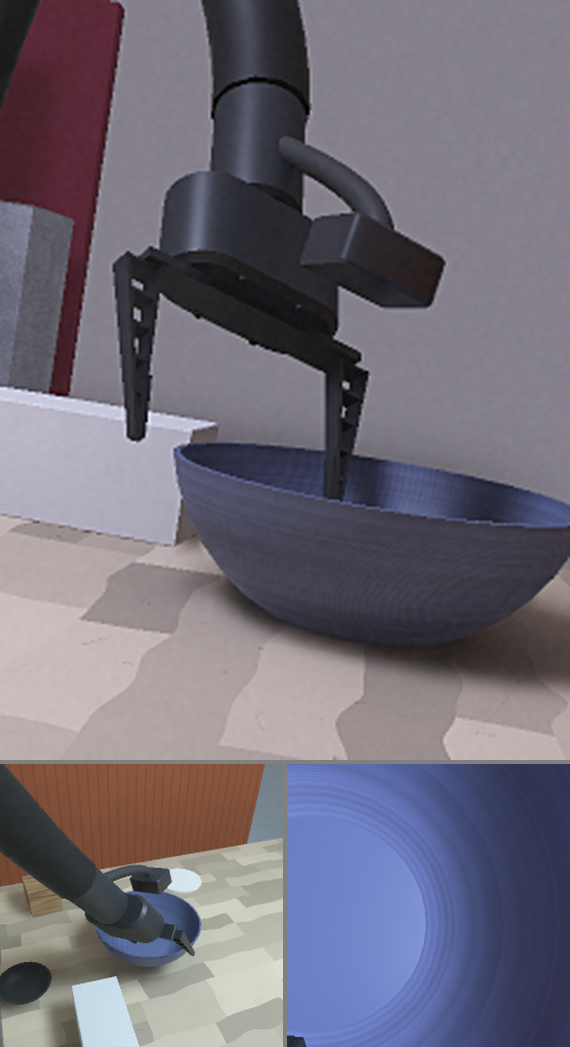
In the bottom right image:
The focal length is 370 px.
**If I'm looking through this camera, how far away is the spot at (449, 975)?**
0.136 meters

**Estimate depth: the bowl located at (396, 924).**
0.138 meters

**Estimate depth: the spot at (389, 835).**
0.142 meters

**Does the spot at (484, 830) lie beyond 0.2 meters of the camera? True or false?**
false

